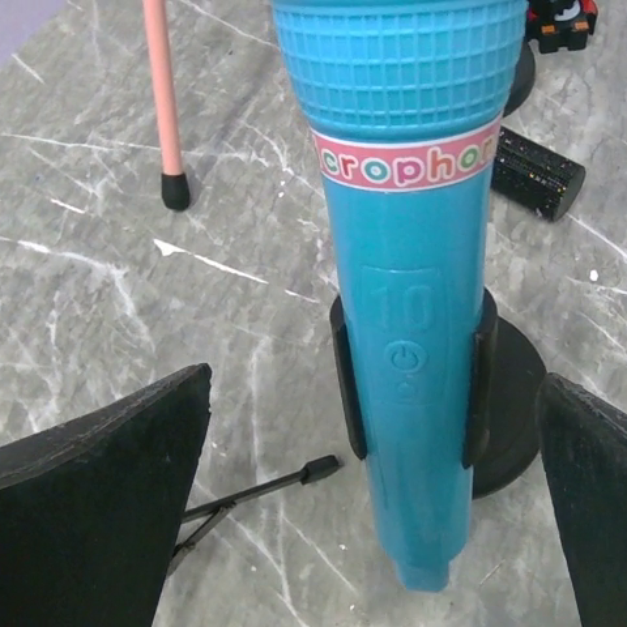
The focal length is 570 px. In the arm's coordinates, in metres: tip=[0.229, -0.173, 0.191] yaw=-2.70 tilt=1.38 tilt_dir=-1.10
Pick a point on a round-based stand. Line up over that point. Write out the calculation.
Round-based stand: pixel (508, 456)
Where the gripper would land: (371, 383)
Error right in the image ≈ 0.043 m
Error up in the image ≈ 0.023 m (measured parallel to the ground, though from here the point appears below the landing spot)
Image right, in the arm's axes = (cos(yaw), sin(yaw)) = (cos(-2.70), sin(-2.70)) = (-0.904, -0.427)
Image up, in the arm's axes = (-sin(yaw), cos(yaw)) = (0.427, -0.904)
Move = error right * image right + error up * image up = 0.043 * (-0.904, -0.427) + 0.023 * (0.427, -0.904) = (-0.029, -0.039) m
Target = tip + move = (0.229, -0.173) + (-0.029, -0.039) = (0.200, -0.212) m
Distance to move = sqrt((-0.029)^2 + (-0.039)^2) = 0.049 m
Lined up before moving (within 0.02 m)? 0.049 >= 0.02, so no
